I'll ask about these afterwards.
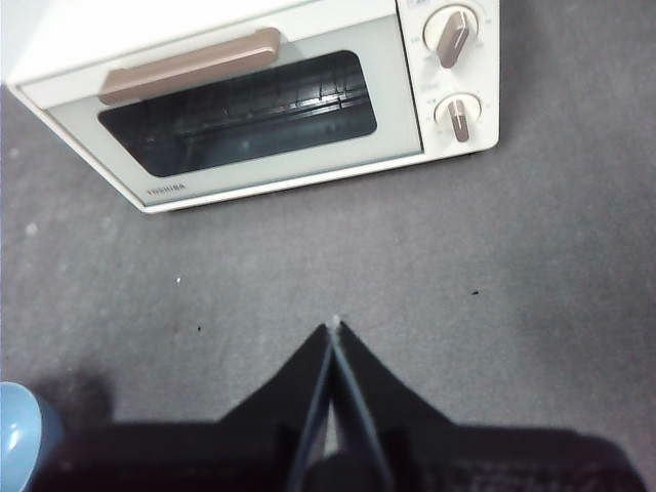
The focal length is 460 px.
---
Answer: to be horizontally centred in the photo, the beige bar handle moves right.
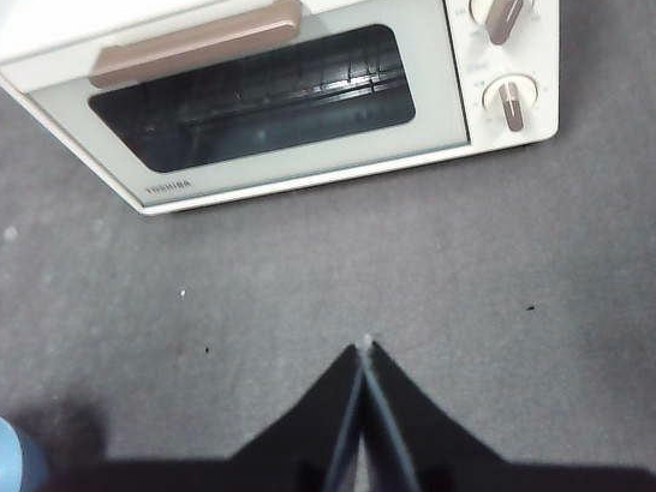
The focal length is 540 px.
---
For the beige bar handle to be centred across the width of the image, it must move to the right.
